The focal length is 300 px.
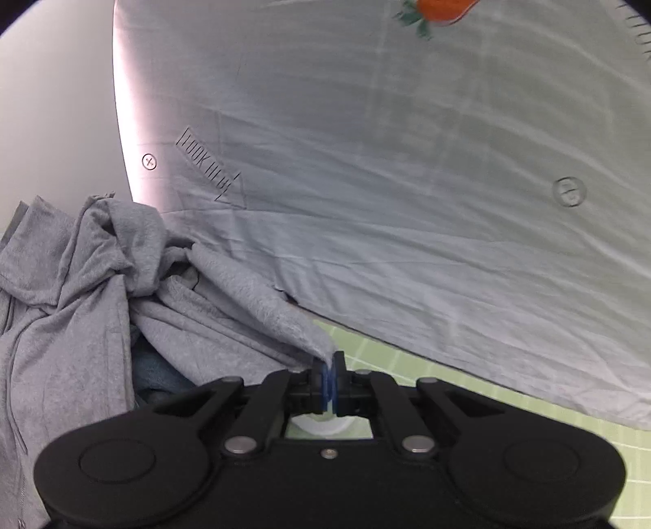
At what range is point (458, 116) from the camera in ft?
0.69

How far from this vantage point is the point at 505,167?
21.6 cm

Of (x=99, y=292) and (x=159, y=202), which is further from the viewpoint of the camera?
(x=159, y=202)

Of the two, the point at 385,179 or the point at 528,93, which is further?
the point at 385,179

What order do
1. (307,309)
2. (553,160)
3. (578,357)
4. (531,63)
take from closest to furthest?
(531,63)
(553,160)
(578,357)
(307,309)

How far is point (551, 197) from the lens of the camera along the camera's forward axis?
0.677 ft

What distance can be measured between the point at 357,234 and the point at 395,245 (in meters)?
0.04

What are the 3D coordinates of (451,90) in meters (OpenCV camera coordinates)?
(0.098, -0.156, 0.196)

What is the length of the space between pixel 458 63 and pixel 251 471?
10.64 inches

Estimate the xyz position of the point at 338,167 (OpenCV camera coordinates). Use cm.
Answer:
(0.7, -11.8, 29.9)

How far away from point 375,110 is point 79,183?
0.40 m

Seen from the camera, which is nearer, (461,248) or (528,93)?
(528,93)

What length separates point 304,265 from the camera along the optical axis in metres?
0.37

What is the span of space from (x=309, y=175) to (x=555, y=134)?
0.826ft

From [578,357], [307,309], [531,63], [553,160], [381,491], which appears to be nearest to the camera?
[381,491]

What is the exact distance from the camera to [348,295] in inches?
13.72

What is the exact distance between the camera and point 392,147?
259 mm

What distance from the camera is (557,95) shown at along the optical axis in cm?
15.0

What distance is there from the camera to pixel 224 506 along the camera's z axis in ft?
0.12

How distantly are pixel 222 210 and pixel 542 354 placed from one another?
43.9 centimetres

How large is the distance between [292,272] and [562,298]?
31.4 centimetres

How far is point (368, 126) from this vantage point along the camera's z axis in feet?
0.84

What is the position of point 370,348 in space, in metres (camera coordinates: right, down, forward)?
(0.041, 0.071, 0.318)
